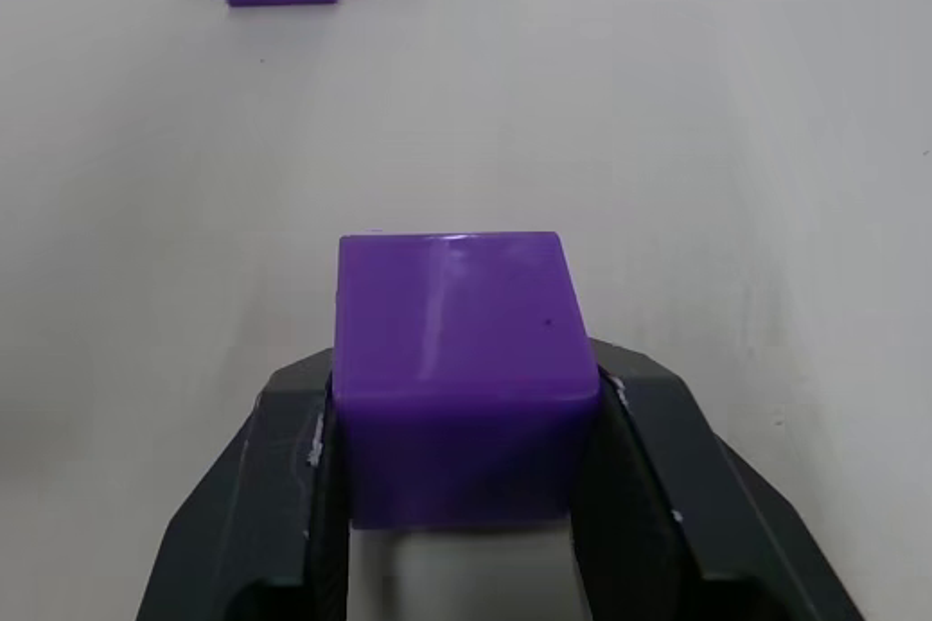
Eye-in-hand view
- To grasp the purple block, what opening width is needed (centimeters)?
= 2.9
